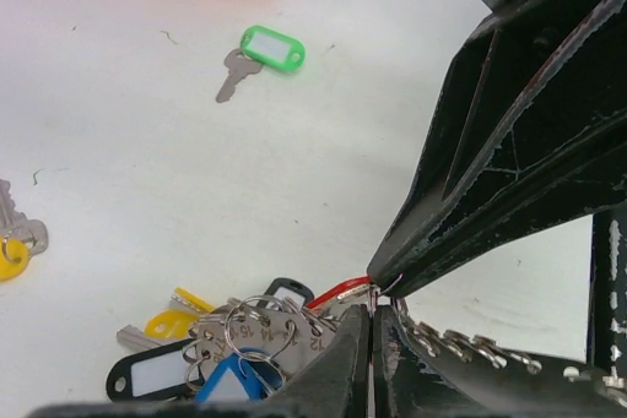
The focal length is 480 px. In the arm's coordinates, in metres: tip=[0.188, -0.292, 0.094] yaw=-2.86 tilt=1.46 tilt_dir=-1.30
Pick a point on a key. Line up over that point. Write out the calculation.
Key: pixel (12, 223)
Spot straight below the gripper: (346, 394)
Error right in the picture ≈ -0.166 m
Error up in the picture ≈ 0.073 m
Picture right, in the arm's axes = (cos(yaw), sin(yaw)) = (cos(-2.86), sin(-2.86)) = (-0.961, -0.278)
Picture up, in the arm's axes = (-sin(yaw), cos(yaw)) = (0.278, -0.961)
Move = error right * picture right + error up * picture up = -0.166 * (-0.961, -0.278) + 0.073 * (0.278, -0.961) = (0.180, -0.024) m
New position = tip + move = (0.188, -0.292) + (0.180, -0.024) = (0.368, -0.316) m
Length of the move = sqrt(0.180^2 + (-0.024)^2) = 0.182 m
Lined up before moving (within 0.02 m)? 0.182 >= 0.02, so no
